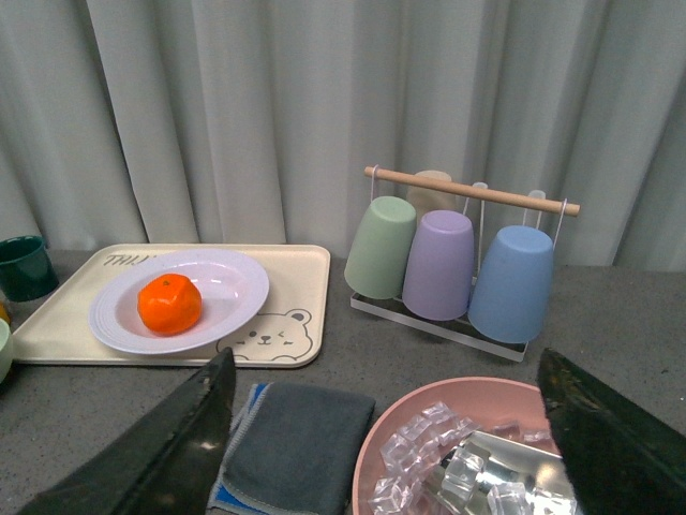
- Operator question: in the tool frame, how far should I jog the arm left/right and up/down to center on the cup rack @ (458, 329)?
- Right by 13.1 cm, down by 26.2 cm.
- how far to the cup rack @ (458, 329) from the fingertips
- ~44.4 cm.
